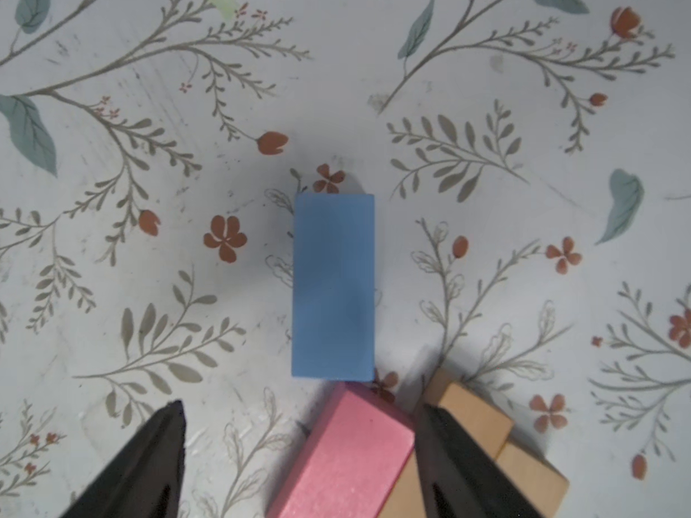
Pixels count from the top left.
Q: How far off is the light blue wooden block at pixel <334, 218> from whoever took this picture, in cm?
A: 13.4 cm.
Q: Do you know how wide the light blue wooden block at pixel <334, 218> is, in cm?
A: 2.8 cm.
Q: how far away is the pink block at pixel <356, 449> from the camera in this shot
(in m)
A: 0.130 m.
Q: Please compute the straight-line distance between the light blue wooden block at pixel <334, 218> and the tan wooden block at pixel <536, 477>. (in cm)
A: 10.6 cm.
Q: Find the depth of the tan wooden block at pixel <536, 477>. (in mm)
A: 126 mm.
